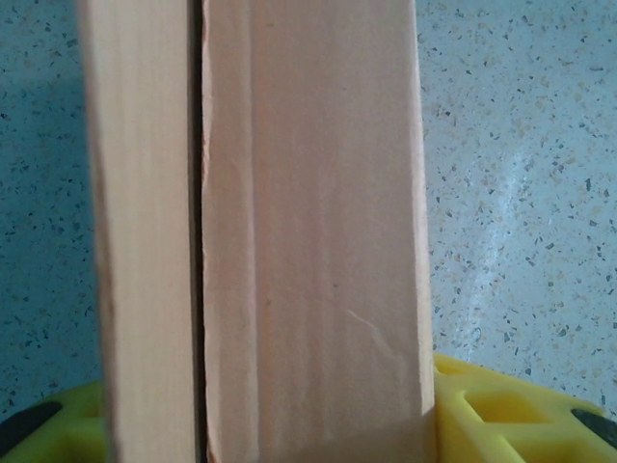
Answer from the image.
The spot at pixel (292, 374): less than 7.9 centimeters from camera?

Yes.

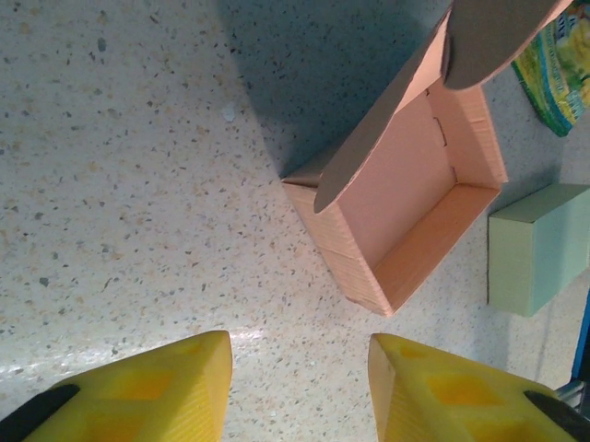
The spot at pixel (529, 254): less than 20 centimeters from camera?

No.

